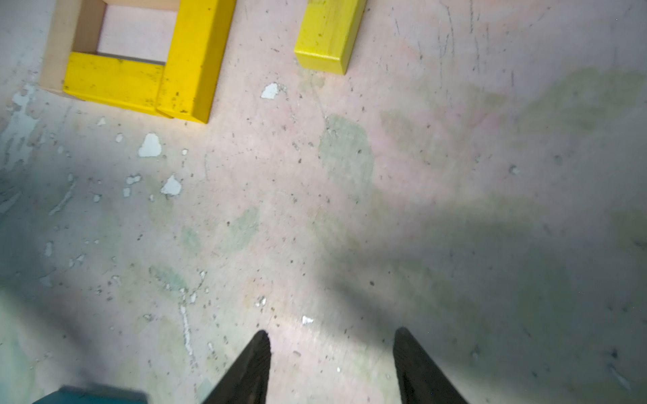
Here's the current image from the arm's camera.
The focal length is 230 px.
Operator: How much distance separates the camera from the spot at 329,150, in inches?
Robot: 5.5
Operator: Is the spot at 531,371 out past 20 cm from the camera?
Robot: nope
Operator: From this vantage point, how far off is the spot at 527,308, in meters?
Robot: 0.114
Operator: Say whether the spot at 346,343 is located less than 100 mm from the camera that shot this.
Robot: nope
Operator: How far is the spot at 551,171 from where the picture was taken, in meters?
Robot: 0.115
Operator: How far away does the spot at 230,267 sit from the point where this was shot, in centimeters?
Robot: 15.3
